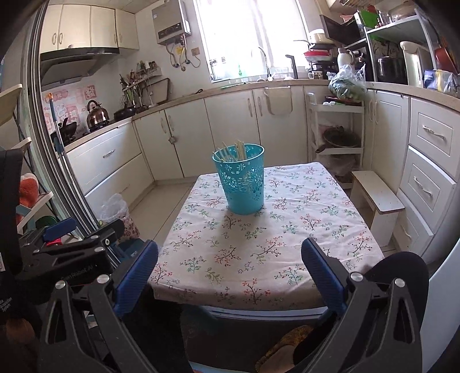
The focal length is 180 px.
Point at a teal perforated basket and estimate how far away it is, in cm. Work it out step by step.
Position in the image: (240, 179)
Edges: (222, 187), (263, 174)
Span in the image = sqrt((263 - 222)^2 + (187 - 174)^2) = 43 px
Real span: about 10.7 cm
Distance from the camera = focal length * real span / span in the image = 180 * 10.7 / 43 = 44.8 cm
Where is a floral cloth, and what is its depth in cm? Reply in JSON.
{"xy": [259, 238], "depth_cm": 38.8}
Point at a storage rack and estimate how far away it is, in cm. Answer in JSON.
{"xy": [341, 151], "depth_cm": 95.0}
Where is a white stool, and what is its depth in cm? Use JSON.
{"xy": [377, 198], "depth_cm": 61.3}
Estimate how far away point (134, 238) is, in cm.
107.7
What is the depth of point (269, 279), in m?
0.289
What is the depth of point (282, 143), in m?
1.266
